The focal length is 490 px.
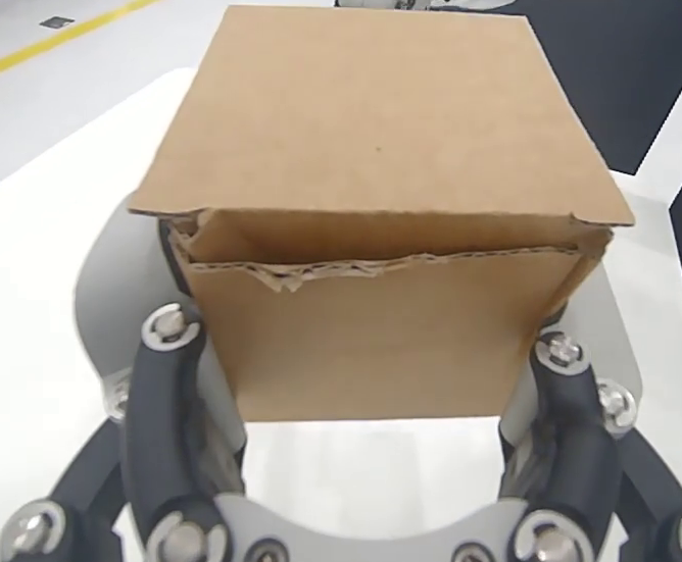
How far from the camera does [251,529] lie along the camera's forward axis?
6.7 cm

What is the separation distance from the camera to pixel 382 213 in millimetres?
78

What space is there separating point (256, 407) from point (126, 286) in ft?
0.159

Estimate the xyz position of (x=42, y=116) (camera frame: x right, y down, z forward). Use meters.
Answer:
(-1.030, -0.560, 1.647)

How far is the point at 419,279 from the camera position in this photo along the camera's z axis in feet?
0.289

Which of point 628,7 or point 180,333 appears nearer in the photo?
point 180,333

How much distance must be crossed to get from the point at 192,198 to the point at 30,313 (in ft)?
1.094

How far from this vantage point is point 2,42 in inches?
78.28

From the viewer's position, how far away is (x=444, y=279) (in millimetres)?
88

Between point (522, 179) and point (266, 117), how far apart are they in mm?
49

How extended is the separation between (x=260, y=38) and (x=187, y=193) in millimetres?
54

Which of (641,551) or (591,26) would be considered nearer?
(641,551)

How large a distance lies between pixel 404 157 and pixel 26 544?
3.33 inches

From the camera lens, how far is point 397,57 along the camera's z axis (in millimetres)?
106

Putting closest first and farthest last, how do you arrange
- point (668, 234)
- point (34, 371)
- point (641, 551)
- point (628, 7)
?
1. point (641, 551)
2. point (34, 371)
3. point (668, 234)
4. point (628, 7)

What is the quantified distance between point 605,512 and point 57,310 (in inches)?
14.55

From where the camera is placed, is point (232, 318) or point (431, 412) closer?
point (232, 318)

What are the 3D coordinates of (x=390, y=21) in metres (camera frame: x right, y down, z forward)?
(0.012, -0.066, 0.117)

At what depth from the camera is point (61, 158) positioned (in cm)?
46.0

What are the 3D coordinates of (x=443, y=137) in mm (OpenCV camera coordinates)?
(19, -27, 89)

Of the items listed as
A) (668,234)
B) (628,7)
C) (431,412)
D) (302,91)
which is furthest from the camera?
(628,7)

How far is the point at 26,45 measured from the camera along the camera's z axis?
198.2 cm

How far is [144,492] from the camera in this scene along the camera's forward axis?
0.073 meters
